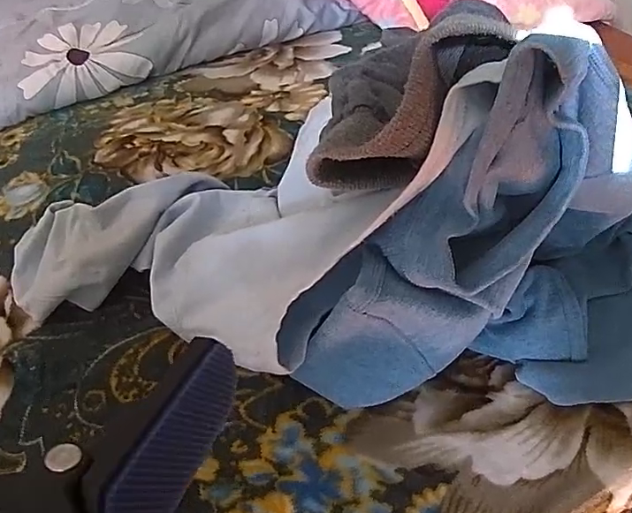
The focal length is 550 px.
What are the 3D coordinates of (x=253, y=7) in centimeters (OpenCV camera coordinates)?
(-10.2, -34.0, 70.3)

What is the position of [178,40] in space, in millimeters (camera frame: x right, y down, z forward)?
(-195, -277, 671)

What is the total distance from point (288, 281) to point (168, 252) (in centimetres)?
12.7

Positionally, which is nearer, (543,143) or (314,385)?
(543,143)

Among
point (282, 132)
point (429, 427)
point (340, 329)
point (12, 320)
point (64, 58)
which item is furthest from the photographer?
point (64, 58)

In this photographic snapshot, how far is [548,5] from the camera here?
2.228 ft

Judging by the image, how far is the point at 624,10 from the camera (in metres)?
1.654

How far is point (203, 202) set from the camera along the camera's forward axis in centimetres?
37.6

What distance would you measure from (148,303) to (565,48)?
323mm

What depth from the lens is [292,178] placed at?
363 mm

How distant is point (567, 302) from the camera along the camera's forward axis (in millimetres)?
289

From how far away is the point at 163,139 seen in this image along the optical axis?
566 mm

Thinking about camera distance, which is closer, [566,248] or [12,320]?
[566,248]

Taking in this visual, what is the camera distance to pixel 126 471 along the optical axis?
7.8 centimetres

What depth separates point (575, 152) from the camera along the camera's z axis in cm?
21.0

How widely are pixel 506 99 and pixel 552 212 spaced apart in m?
0.064

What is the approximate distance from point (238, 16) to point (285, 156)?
0.305 m

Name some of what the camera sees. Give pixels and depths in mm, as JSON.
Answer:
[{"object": "pale blue garment", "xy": [163, 258], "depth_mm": 353}, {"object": "dark grey garment", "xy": [383, 126], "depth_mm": 235}]
